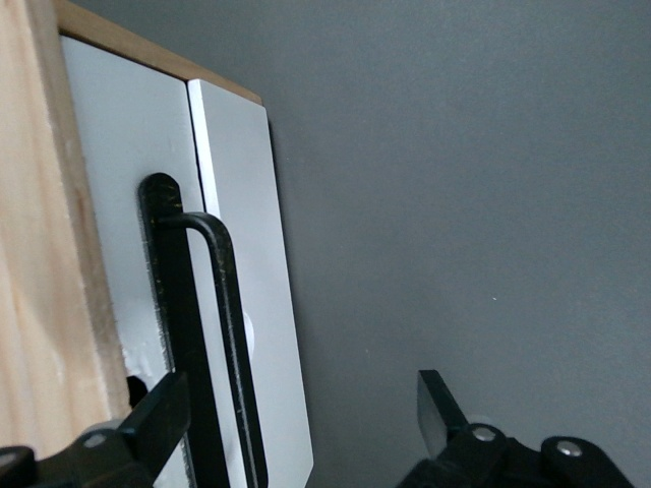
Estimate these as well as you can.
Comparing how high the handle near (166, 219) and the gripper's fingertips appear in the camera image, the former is higher.
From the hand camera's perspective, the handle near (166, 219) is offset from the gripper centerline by 2.9 inches up.
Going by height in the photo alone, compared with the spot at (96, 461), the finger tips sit higher.
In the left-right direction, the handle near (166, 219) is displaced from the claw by 2.7 inches left.
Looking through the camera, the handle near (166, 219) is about 7.4 inches away.
